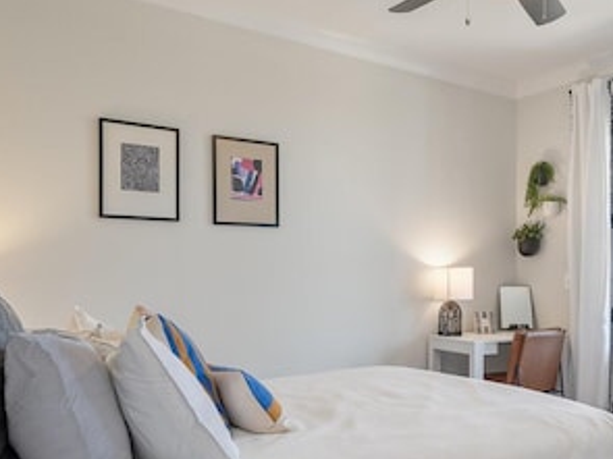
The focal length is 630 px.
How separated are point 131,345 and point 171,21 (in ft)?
8.63

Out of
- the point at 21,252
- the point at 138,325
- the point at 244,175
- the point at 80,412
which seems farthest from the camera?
the point at 244,175

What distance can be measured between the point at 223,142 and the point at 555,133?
2547mm

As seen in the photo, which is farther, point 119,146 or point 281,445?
point 119,146

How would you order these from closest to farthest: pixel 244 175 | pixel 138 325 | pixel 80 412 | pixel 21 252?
pixel 80 412 < pixel 138 325 < pixel 21 252 < pixel 244 175

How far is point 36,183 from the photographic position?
3.27 metres

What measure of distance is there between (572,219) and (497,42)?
1.31m

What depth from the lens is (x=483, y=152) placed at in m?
4.81

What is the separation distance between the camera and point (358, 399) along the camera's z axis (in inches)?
88.2

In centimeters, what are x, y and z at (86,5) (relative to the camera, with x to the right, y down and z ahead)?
(-106, -109, 347)

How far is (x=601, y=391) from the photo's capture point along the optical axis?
397 centimetres

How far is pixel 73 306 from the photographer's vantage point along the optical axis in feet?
10.7

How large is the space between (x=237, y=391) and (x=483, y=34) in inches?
120

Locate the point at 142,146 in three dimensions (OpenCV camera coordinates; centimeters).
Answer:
(-83, -41, 351)

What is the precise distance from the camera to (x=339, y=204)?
411 cm

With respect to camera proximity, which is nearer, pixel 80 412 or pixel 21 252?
pixel 80 412

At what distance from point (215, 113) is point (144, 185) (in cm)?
60

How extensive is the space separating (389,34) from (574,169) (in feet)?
5.25

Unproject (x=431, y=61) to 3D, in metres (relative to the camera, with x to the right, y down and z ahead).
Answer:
(0.90, -1.17, 4.51)

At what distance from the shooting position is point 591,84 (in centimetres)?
428

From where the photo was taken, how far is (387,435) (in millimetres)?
1710

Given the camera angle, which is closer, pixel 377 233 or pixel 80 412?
pixel 80 412

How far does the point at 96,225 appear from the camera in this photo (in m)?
3.38
